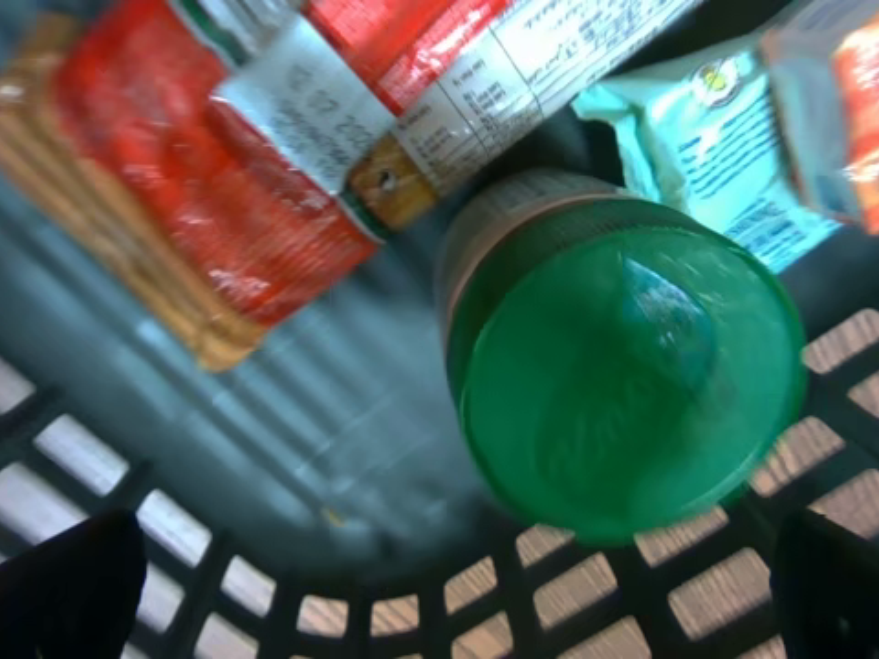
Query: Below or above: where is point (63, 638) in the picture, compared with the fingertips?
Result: below
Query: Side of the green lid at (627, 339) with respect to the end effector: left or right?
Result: right
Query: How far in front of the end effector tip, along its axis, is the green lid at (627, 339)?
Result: 27 millimeters
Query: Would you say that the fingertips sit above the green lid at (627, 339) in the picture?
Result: no
